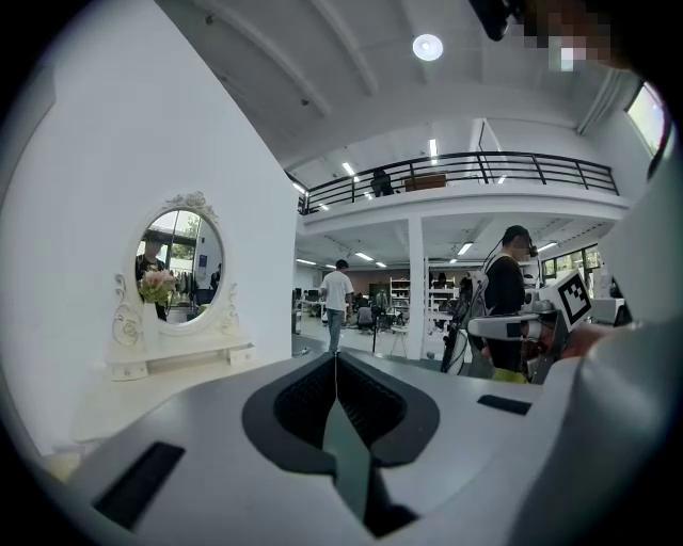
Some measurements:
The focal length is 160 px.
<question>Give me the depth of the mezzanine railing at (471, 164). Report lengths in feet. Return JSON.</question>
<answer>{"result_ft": 7.8}</answer>
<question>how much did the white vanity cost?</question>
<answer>can't tell the price from a photo</answer>
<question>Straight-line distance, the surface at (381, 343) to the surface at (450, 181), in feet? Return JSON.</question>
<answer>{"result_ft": 12.2}</answer>
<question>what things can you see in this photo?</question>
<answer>a white vanity with a mirror, flowers, people, shelves, a railing, ceiling lights and a gripper</answer>
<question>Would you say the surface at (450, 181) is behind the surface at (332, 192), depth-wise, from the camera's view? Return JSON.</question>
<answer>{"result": false}</answer>
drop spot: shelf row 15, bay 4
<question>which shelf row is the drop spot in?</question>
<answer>row 15</answer>
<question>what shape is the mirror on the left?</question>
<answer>oval</answer>
